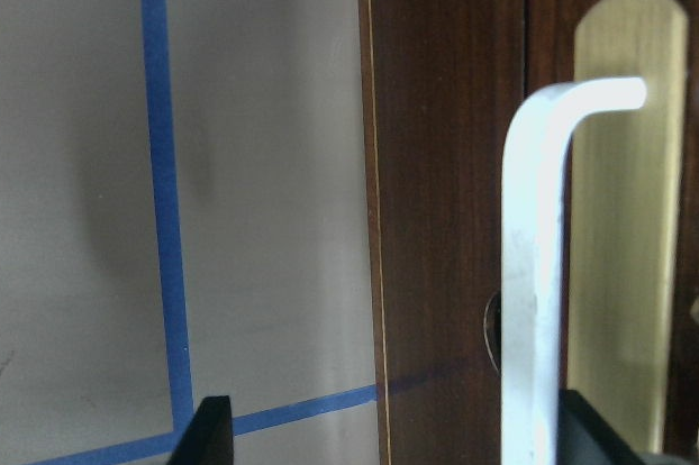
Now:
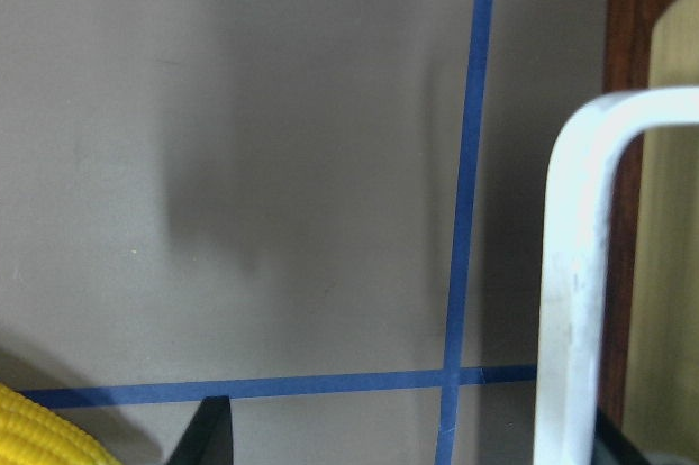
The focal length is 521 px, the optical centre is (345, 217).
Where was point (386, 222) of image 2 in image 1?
[69, 279]
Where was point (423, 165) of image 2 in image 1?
[107, 209]
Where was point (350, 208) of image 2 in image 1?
[16, 269]
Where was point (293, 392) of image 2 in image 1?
out of view
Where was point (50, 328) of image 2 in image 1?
out of view
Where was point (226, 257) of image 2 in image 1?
out of view
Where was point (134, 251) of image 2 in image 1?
out of view
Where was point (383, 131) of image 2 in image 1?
[46, 175]
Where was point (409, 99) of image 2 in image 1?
[75, 134]
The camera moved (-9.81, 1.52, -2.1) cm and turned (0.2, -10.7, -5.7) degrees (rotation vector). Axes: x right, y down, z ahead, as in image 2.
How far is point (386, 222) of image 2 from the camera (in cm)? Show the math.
Match in image 1: (69, 279)
Lens distortion: small
Corrected for the turn = (69, 279) rotated by (-0.2, 10.7, 5.7) degrees = (179, 255)
Parallax in x = 179 - 386 = -207 px
Pixels from centre = 179 - 345 = -166 px
Depth = (focal length * move right - pixels from centre * move ahead) / parallax = (521 * (-9.81) - (-166) * (-2.1)) / (-207) = (-5111.01 - 348.6) / (-207) = -5459.61 / (-207) = 26.4 cm
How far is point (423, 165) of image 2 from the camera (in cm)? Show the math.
Match in image 1: (107, 209)
Lens distortion: small
Corrected for the turn = (107, 209) rotated by (-0.2, 10.7, 5.7) degrees = (218, 194)
Parallax in x = 218 - 423 = -205 px
Pixels from centre = 218 - 345 = -127 px
Depth = (focal length * move right - pixels from centre * move ahead) / parallax = (521 * (-9.81) - (-127) * (-2.1)) / (-205) = (-5111.01 - 266.7) / (-205) = -5377.71 / (-205) = 26.2 cm
